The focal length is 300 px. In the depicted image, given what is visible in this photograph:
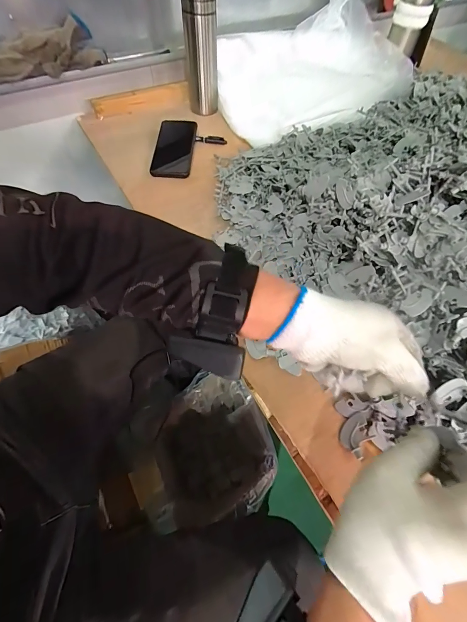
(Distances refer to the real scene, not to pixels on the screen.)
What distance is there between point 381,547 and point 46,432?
0.439m

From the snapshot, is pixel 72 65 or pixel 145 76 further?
pixel 145 76

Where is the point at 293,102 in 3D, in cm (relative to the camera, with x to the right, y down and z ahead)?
(14.0, -48.5, 67.0)

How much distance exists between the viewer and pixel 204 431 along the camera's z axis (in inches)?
31.08

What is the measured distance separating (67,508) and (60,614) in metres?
0.094

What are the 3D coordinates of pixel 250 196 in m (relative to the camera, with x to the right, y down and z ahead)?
(0.032, -0.207, 0.535)

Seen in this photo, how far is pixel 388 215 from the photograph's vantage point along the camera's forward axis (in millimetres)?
398

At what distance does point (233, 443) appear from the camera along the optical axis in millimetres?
776

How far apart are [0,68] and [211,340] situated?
626mm

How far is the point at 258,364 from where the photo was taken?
0.406 metres

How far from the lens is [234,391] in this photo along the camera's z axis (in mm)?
639

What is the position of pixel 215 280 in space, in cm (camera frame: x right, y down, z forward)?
(-1.4, -2.6, 25.3)

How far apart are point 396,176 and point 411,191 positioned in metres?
0.030

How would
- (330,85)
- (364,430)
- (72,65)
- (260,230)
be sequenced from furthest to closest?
(330,85)
(72,65)
(260,230)
(364,430)

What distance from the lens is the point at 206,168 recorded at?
0.593 m

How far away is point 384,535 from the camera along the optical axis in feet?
0.700

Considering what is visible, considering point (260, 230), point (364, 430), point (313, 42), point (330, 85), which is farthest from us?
point (313, 42)

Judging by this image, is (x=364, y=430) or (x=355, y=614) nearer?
(x=355, y=614)

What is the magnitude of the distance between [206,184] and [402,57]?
65.8cm

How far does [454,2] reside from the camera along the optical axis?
103.3 cm

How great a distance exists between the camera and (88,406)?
1.574 feet

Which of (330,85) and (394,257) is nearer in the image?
(394,257)

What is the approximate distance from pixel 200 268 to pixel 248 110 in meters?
0.645
